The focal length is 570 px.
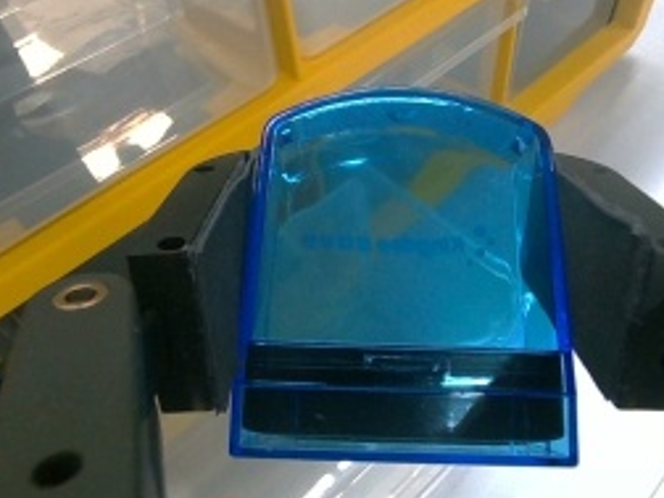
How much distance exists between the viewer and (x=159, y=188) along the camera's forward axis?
0.167m

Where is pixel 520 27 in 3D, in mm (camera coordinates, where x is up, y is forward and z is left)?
(104, 264, -89)

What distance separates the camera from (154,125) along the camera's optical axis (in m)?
0.164

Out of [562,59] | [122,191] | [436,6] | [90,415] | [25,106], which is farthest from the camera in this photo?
[562,59]

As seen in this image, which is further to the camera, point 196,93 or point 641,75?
point 641,75

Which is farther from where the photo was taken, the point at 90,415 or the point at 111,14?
the point at 111,14

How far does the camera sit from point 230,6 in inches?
6.29

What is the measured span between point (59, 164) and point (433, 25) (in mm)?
137

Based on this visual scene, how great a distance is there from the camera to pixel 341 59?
19.0 centimetres

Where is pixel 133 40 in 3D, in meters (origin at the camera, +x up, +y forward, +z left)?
(0.053, 0.148, 0.051)

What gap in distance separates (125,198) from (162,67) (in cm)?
3.8

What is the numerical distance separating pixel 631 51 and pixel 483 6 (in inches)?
7.61

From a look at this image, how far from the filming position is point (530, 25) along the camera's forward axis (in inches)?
10.80

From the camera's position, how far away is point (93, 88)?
0.147 m

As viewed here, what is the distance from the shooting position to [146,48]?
0.497ft

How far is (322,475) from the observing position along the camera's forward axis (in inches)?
8.83

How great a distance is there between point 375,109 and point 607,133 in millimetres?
270

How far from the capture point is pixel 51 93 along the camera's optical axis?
0.462 ft

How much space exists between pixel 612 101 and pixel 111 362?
34.9 cm

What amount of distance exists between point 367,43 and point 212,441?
0.167 metres

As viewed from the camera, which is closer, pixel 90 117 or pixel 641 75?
pixel 90 117

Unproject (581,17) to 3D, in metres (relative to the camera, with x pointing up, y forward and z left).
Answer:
(0.132, 0.318, -0.142)

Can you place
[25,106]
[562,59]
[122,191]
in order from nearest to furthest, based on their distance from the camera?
[25,106]
[122,191]
[562,59]
